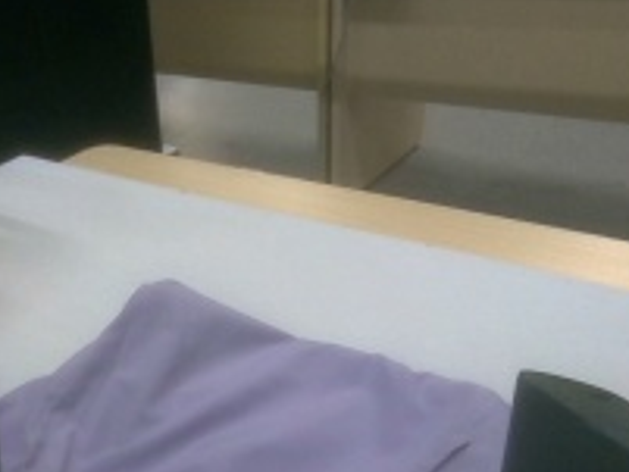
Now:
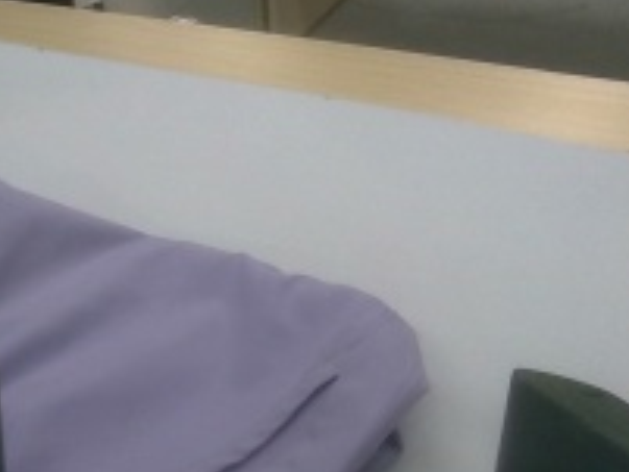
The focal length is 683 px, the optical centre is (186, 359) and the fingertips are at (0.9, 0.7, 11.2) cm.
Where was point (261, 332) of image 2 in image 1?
[400, 411]
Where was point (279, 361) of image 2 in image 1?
[416, 432]
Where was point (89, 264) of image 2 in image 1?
[257, 354]
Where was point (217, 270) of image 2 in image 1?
[360, 365]
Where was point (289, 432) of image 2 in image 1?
out of view
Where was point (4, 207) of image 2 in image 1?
[194, 307]
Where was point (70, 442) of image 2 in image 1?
out of view
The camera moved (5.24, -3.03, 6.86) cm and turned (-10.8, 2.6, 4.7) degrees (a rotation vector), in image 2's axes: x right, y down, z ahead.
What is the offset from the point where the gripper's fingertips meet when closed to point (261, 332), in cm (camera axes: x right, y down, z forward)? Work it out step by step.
Match in image 1: (400, 411)
Lens distortion: small
Corrected for the turn = (400, 411) rotated by (10.8, -2.6, -4.7) degrees = (366, 266)
Disparity in x = 366 - 261 = 105 px
Pixels from centre = 366 - 186 = 180 px
Depth = (focal length × move right - pixels from centre × move ahead) / disparity = (683 × 5.24 - 180 × 6.86) / 105 = (3578.92 - 1234.8) / 105 = 2344.12 / 105 = 22.3 cm
Right of the camera = (x - centre x) × depth / focal length = (261 - 186) × 22.3 / 683 = 2.4 cm
Down from the camera = (y - centre y) × depth / focal length = (332 - 359) × 22.3 / 683 = -0.9 cm
From the fingertips = (right, down, depth) - fingertips = (2.4, -0.9, 22.3) - (0.9, 0.7, 11.2) = (1.5, -1.6, 11.1) cm
Is that point where the fingertips would close? no
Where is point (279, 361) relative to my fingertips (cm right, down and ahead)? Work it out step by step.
Match in image 1: (416, 432)
Lens distortion: small
Corrected for the turn = (416, 432) rotated by (10.8, -2.6, -4.7) degrees = (382, 285)
Disparity in x = 382 - 279 = 103 px
Pixels from centre = 382 - 186 = 196 px
Depth = (focal length × move right - pixels from centre × move ahead) / disparity = (683 × 5.24 - 196 × 6.86) / 103 = (3578.92 - 1344.56) / 103 = 2234.36 / 103 = 21.7 cm
Right of the camera = (x - centre x) × depth / focal length = (279 - 186) × 21.7 / 683 = 3.0 cm
Down from the camera = (y - centre y) × depth / focal length = (361 - 359) × 21.7 / 683 = 0.1 cm
From the fingertips = (right, down, depth) - fingertips = (3.0, 0.1, 21.7) - (0.9, 0.7, 11.2) = (2.1, -0.6, 10.5) cm
Is that point where the fingertips would close? no
